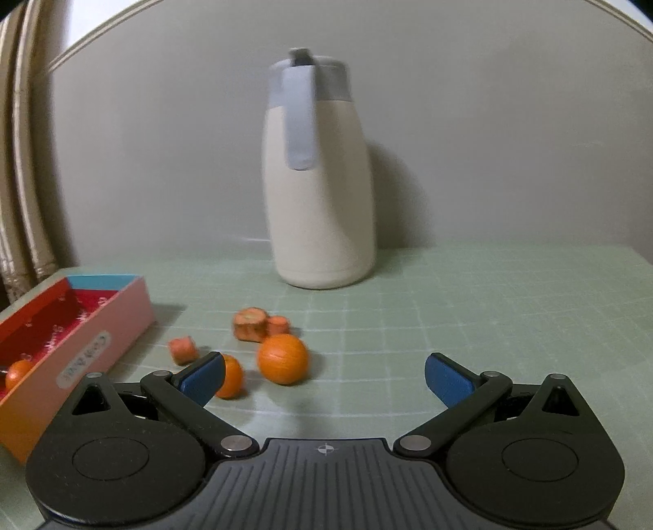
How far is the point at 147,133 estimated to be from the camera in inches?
17.55

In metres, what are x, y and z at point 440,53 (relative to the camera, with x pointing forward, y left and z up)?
(0.341, -0.178, 0.348)

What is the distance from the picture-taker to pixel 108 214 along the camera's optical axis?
0.525 metres

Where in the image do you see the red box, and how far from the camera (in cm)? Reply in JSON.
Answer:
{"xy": [97, 321], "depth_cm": 22.3}

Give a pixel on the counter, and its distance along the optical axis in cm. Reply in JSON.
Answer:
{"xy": [469, 309], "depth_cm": 28.8}

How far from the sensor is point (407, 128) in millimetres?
402

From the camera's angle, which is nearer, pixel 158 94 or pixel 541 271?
pixel 541 271

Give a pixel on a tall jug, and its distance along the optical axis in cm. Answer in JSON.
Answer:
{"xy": [322, 179], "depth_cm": 29.6}

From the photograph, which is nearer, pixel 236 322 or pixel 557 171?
pixel 236 322

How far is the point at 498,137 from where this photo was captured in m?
0.383

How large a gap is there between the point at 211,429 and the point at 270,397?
0.511 ft

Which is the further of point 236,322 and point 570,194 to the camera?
point 570,194

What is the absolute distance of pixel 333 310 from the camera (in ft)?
1.033

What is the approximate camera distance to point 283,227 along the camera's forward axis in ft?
1.100

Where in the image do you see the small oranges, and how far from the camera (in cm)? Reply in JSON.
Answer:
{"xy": [282, 359], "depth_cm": 20.9}

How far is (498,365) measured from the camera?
209 mm

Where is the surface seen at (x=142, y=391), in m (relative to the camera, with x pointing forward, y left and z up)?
(0.078, 0.056, -0.034)

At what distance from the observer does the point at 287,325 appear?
0.862 ft

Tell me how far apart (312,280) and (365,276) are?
0.072 metres

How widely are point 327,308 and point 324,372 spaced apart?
9.7 cm

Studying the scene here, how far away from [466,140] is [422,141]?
0.071 meters
